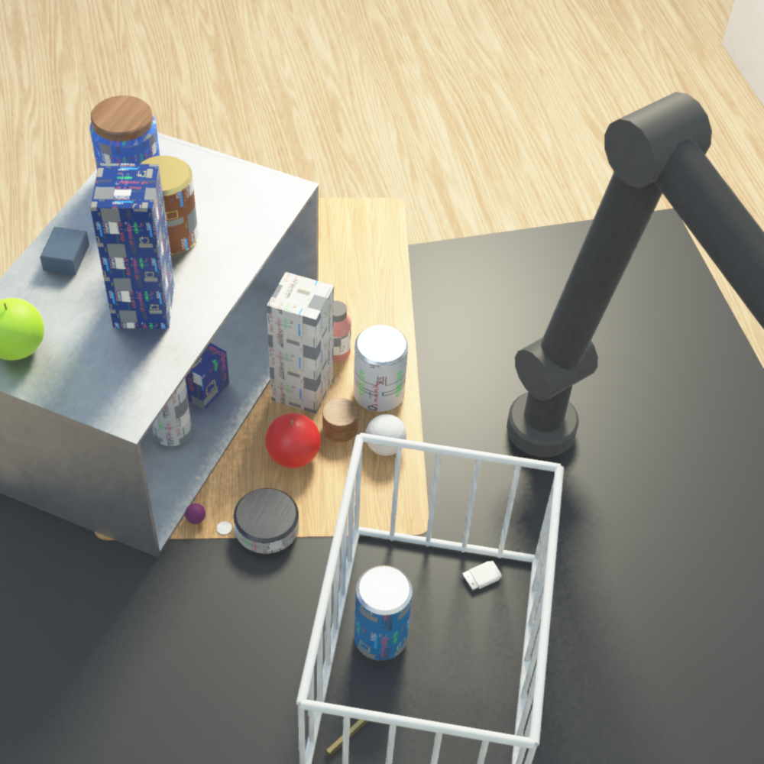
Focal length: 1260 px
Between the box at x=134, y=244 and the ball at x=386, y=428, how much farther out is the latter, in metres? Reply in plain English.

The ball at x=386, y=428 sits 0.3 m further back.

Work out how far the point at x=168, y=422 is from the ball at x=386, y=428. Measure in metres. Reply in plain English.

approx 0.3 m

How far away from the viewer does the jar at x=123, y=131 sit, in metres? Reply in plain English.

Depth: 1.6 m.

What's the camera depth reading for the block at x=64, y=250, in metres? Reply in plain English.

It's roughly 1.6 m from the lens.

